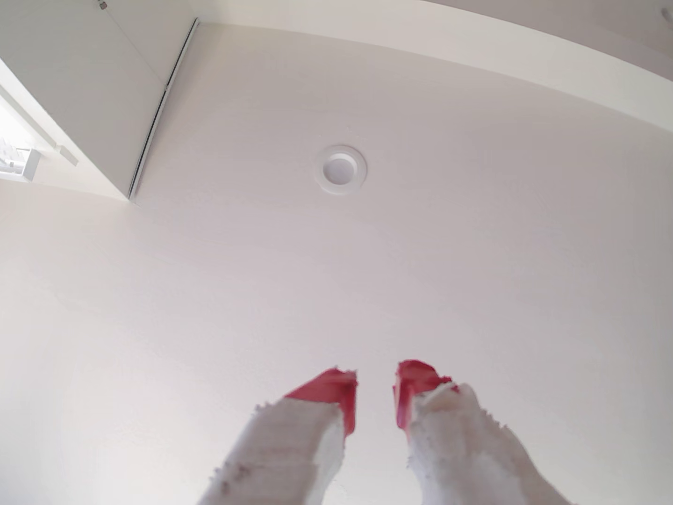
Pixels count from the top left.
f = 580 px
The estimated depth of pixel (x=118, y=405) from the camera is 722 mm.
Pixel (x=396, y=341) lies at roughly 723 mm from the camera.
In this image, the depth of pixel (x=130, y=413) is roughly 719 mm.
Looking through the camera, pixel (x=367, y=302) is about 735 mm away.
